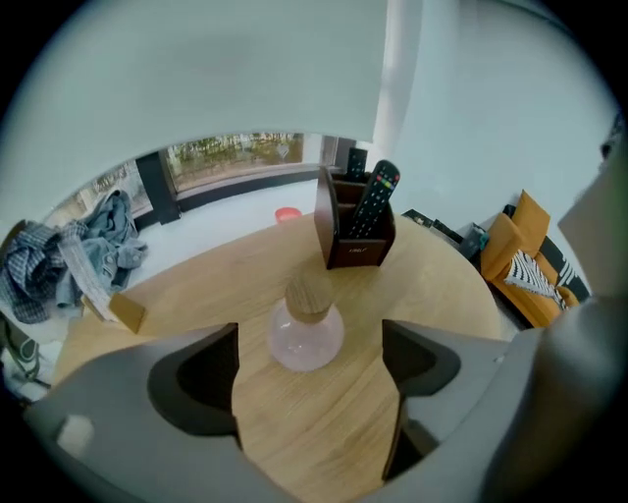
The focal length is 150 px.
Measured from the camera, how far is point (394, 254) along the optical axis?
282 millimetres

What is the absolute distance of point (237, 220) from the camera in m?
0.435

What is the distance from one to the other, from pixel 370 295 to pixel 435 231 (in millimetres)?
1649

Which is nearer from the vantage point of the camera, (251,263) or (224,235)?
(251,263)

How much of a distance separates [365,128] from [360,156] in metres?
0.541

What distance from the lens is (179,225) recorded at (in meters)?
0.393

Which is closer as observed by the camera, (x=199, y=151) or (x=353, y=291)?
(x=353, y=291)

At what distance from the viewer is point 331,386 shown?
124mm

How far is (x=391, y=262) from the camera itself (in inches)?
10.37

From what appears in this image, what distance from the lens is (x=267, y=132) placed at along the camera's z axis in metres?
0.390

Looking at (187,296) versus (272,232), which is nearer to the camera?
(187,296)

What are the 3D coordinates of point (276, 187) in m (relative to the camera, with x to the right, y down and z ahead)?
(-0.177, -0.295, 0.654)

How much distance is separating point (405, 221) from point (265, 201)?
49.2cm

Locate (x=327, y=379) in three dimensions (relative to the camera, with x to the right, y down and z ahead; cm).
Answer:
(1.4, 14.0, 12.9)

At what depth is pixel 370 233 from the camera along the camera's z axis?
22.7 centimetres

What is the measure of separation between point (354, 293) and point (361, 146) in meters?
0.847

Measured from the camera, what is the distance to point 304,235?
0.986 feet
